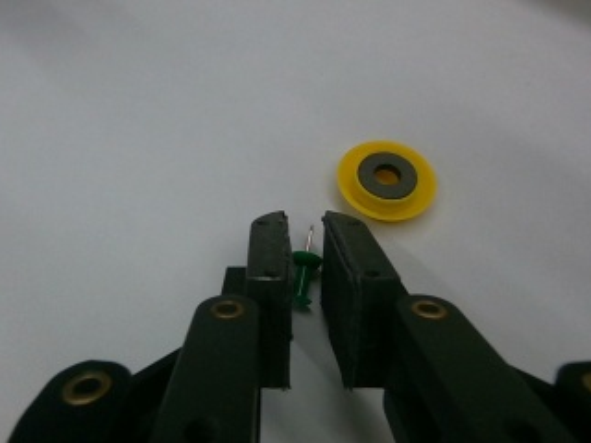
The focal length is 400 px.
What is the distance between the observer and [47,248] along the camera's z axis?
113 mm

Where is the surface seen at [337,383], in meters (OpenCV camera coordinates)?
(0.010, 0.039, 0.098)

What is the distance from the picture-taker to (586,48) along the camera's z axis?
0.16m

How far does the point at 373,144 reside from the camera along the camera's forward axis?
0.418 feet

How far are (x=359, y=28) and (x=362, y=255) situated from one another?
126 mm

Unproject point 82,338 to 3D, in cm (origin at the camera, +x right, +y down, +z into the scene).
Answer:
(-5.5, 3.0, 10.0)

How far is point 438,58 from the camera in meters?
0.16

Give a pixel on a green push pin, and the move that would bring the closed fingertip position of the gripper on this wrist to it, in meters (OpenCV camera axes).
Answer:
(305, 272), offset (0.001, 0.005, -0.019)

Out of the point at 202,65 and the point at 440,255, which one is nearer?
the point at 440,255

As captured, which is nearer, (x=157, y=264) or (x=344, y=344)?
(x=344, y=344)

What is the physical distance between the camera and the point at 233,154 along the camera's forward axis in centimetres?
13.2

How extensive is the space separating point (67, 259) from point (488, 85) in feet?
0.51

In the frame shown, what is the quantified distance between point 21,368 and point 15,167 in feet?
0.22

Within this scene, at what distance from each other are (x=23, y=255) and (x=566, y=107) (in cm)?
18.4

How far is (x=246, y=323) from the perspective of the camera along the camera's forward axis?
0.06m

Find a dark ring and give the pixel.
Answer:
(386, 181)

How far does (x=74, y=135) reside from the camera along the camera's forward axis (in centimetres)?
13.5

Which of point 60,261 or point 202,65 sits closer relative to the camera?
point 60,261

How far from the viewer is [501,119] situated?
0.14 metres
